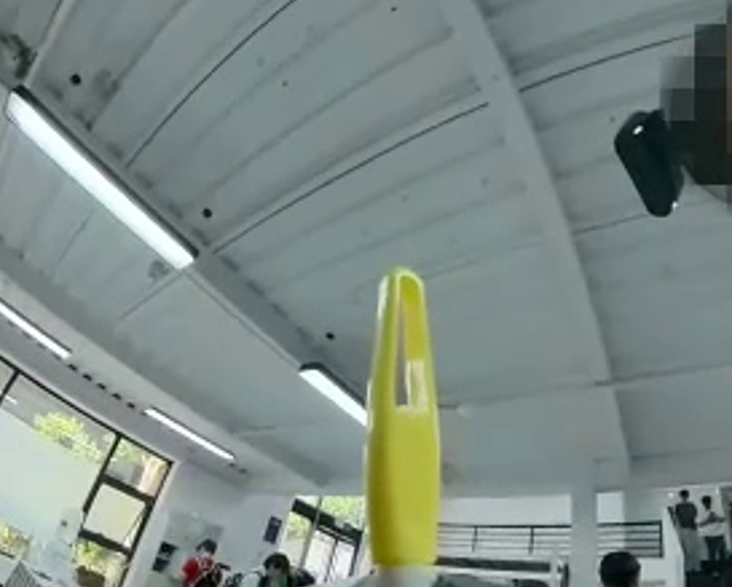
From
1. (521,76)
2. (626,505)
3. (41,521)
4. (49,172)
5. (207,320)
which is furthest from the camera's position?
(626,505)

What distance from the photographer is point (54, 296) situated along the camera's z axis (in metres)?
3.231

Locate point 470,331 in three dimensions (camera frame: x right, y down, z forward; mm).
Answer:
(663, 228, 2512)

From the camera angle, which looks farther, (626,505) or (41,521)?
(626,505)

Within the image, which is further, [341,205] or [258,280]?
[258,280]

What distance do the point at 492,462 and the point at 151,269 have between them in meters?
3.532

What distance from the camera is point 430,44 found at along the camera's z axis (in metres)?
1.477

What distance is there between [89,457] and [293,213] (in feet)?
15.480

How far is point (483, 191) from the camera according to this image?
6.089 ft

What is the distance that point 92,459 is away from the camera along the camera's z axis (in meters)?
4.547

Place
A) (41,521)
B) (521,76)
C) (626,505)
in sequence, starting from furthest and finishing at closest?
(626,505) → (41,521) → (521,76)

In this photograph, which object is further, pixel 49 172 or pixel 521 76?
pixel 49 172

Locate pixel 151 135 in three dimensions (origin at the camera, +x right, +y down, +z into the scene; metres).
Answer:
(-1.127, -0.866, 2.042)

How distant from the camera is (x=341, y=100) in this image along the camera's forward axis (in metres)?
1.725

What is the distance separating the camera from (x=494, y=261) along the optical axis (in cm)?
210.6

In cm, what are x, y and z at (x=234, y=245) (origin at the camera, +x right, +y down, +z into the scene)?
(-80.1, -30.8, 248.3)

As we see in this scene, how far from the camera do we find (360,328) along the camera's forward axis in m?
2.768

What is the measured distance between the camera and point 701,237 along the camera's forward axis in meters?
1.618

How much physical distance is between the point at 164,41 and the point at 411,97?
3.703 feet

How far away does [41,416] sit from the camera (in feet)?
13.960

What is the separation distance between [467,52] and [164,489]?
19.750 feet

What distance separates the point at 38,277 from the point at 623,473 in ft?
18.364

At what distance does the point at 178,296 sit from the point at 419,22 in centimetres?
242.2
